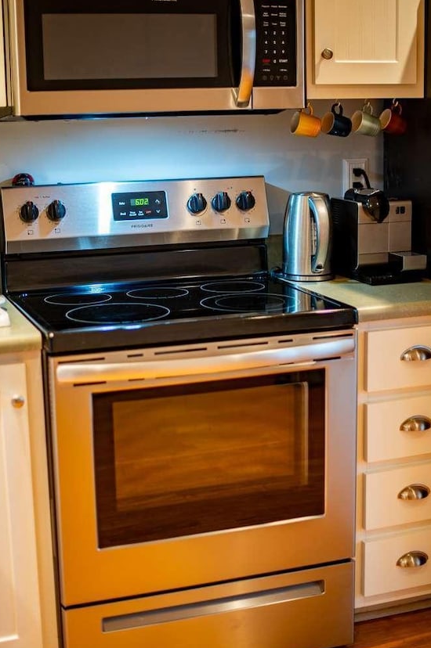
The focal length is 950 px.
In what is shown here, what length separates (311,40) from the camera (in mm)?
2450

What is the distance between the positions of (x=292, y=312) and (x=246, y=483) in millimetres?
418

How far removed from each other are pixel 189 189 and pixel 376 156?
2.12ft

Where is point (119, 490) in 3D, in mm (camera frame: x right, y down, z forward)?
(-215, 373, 2135)

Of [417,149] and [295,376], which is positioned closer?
[295,376]

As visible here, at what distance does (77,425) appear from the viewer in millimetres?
2067

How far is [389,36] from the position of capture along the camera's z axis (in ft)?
8.18

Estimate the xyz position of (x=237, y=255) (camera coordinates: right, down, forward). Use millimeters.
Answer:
(61, -193, 2685)

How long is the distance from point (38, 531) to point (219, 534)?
418mm

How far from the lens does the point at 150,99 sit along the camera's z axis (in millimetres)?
2328

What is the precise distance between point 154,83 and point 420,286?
87 cm

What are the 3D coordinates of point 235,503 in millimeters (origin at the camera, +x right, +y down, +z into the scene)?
(47, 423, 2241)

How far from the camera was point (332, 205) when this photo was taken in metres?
2.73

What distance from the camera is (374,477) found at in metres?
2.41

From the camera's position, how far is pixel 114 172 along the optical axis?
2.64 meters

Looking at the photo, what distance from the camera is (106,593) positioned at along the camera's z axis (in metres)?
2.17

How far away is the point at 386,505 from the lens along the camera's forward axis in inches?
96.0

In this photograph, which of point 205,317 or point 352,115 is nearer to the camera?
point 205,317

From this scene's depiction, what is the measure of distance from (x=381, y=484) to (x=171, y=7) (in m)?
1.29

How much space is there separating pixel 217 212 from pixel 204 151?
20 cm

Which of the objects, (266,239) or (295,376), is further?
(266,239)
